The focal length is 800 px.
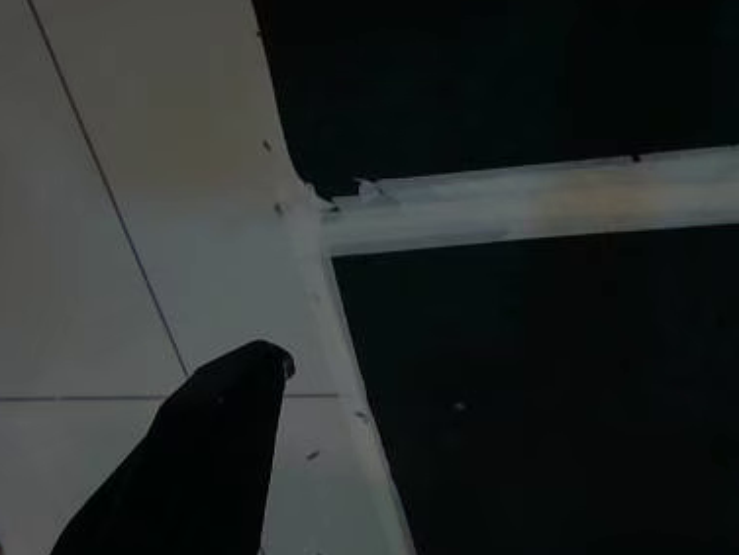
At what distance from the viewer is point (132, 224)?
2.532 feet

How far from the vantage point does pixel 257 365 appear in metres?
0.10

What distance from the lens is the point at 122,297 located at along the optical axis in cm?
82.2

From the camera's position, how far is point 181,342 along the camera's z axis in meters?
0.83

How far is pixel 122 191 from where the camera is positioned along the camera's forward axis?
754 millimetres

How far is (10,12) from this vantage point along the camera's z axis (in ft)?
2.24

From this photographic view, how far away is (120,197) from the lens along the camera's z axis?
75.9 centimetres

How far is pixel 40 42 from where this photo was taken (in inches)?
27.18
